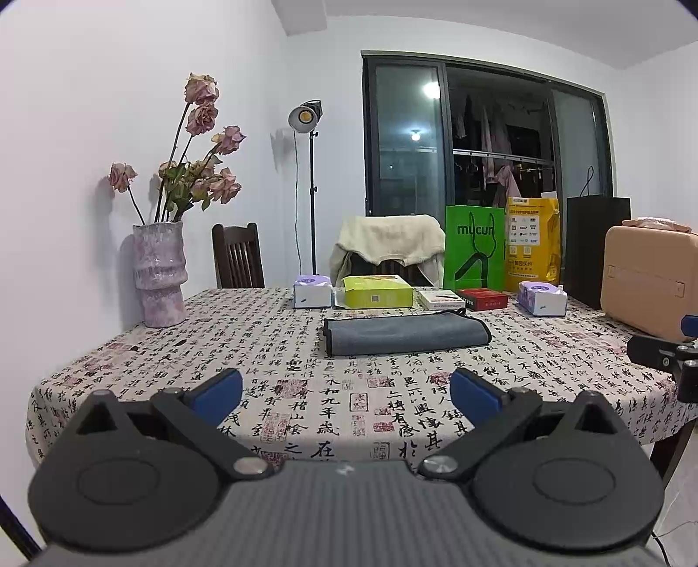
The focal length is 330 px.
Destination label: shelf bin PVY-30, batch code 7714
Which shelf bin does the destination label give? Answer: The label gives shelf bin PVY-30.
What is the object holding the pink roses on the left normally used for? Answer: Displaying flowers
What's the range from the camera to the point near column 406, row 334, in cm? Answer: 51.8 centimetres
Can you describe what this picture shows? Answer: Two black gripper arms with blue pads face a cloth-covered table holding a folded grey item, several boxes, bags and a vase of faded pink roses, with a window behind.
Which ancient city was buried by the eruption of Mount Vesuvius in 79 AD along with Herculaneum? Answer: Pompeii was buried by that eruption.
At what distance from the camera does the yellow-green box near column 378, row 295 appear, in cm? Answer: 77.3 centimetres
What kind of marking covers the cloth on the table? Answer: Chinese calligraphy characters
Which is closer: pixel column 409, row 310, the calligraphy cloth near column 306, row 393? Answer: the calligraphy cloth near column 306, row 393
